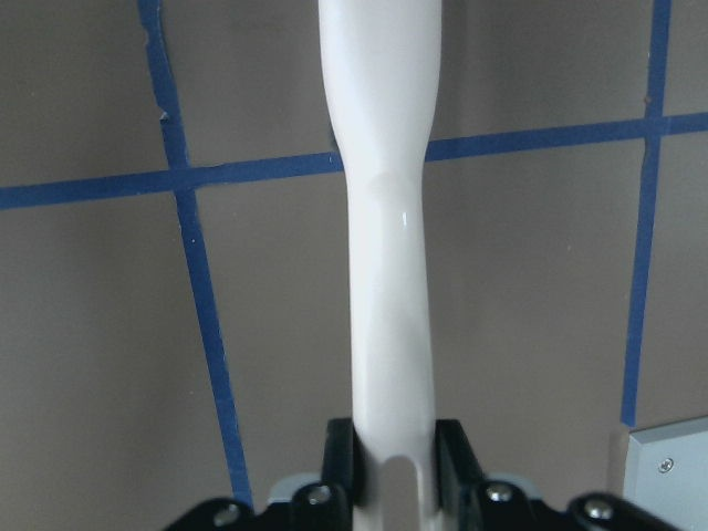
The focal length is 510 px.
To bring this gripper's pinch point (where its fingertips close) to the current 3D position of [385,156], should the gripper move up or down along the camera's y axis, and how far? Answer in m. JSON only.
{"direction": "up", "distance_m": 0.088}

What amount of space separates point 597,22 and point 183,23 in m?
0.197

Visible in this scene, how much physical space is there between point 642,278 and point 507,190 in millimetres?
101

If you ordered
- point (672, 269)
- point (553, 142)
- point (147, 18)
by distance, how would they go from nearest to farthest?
point (147, 18), point (553, 142), point (672, 269)

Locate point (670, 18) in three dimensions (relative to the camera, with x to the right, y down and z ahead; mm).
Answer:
(156, -122, 254)

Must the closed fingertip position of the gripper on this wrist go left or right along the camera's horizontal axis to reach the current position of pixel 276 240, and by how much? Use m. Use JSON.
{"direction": "left", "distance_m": 0.053}

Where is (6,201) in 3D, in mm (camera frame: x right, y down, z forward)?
(-163, -28, 234)

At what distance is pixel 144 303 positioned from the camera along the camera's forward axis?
0.841ft

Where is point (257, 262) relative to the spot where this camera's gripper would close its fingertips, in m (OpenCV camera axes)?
(-0.063, -0.060, 0.099)

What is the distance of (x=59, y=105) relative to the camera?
226 mm

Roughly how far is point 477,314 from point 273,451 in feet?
0.456

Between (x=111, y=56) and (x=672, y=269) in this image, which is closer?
(x=111, y=56)

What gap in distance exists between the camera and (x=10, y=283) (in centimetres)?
24.4

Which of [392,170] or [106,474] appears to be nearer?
[392,170]

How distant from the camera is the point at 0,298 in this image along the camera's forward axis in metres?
0.245

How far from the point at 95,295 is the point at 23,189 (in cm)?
5.8

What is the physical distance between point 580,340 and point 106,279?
26.1cm

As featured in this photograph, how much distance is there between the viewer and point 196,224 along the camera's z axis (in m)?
0.249

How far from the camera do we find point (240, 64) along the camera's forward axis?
23.2 cm

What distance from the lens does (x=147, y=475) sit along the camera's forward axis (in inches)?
11.17

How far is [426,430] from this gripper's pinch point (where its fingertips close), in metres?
0.029

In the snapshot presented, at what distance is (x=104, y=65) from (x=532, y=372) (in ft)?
0.897

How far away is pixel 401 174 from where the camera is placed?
136 mm

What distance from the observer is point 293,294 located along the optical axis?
0.875 feet

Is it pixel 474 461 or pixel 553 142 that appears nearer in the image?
pixel 474 461

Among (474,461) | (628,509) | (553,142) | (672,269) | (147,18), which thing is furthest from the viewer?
(672,269)

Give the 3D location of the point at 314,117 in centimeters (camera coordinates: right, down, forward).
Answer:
(-2.2, -6.9, 24.3)
